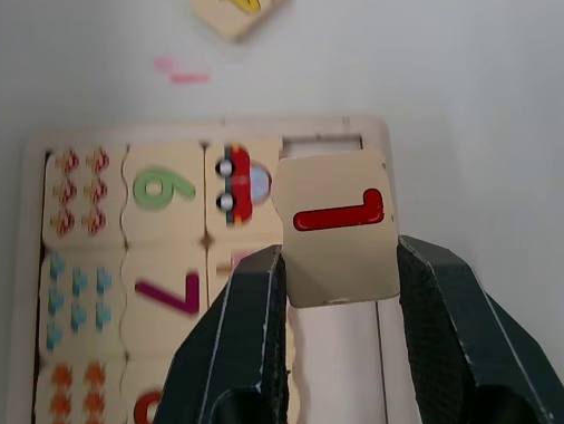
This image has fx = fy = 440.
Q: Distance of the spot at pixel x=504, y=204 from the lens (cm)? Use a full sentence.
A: In this image, the depth of the spot at pixel x=504, y=204 is roughly 15.1 centimeters.
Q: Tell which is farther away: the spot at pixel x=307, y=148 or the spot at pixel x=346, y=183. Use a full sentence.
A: Of the spot at pixel x=307, y=148 and the spot at pixel x=346, y=183, the one farther from the camera is the spot at pixel x=307, y=148.
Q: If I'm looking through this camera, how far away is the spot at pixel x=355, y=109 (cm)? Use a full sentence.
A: Seen from the camera, the spot at pixel x=355, y=109 lies at a depth of 16.0 centimeters.
